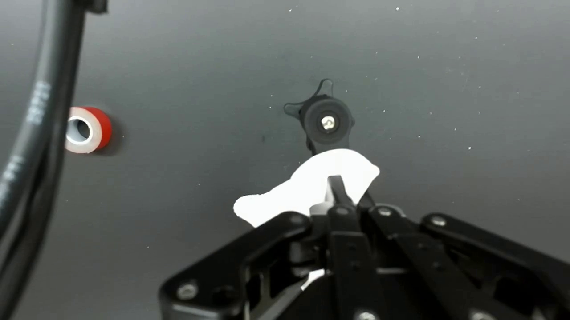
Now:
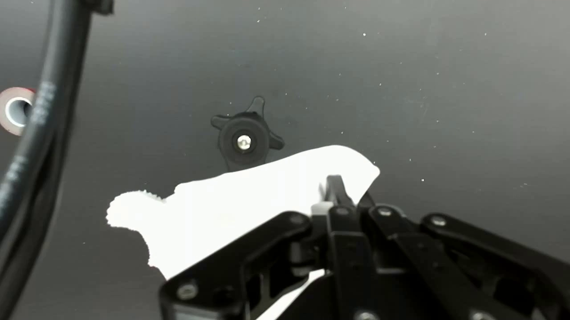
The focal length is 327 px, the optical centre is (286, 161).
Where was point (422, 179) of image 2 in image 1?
[469, 148]
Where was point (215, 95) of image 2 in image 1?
[257, 90]
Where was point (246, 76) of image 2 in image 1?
[284, 67]
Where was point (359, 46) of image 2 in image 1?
[394, 22]
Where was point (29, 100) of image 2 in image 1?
[84, 118]
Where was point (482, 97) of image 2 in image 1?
[525, 56]
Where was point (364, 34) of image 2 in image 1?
[397, 8]
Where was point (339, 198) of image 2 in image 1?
on the gripper
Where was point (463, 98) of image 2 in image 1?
[505, 60]
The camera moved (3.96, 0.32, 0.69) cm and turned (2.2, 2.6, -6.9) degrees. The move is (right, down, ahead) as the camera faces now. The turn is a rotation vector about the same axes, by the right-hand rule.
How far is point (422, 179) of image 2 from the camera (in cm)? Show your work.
Match in image 1: (469, 148)
Lens distortion: small
Corrected for the turn = (469, 148) rotated by (-2.2, -2.6, 6.9) degrees = (450, 181)
Parallax in x = 450 - 422 = 28 px
Pixels from centre = 450 - 286 = 164 px
Depth = (focal length × move right - pixels from centre × move ahead) / parallax = (327 × 3.96 - 164 × 0.69) / 28 = (1294.92 - 113.16) / 28 = 1181.76 / 28 = 42.2 cm
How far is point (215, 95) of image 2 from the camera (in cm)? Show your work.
Match in image 1: (257, 90)
Lens distortion: small
Corrected for the turn = (257, 90) rotated by (-2.2, -2.6, 6.9) degrees = (250, 99)
Parallax in x = 250 - 215 = 35 px
Pixels from centre = 250 - 286 = -36 px
Depth = (focal length × move right - pixels from centre × move ahead) / parallax = (327 × 3.96 - (-36) × 0.69) / 35 = (1294.92 - (-24.84)) / 35 = 1319.76 / 35 = 37.7 cm
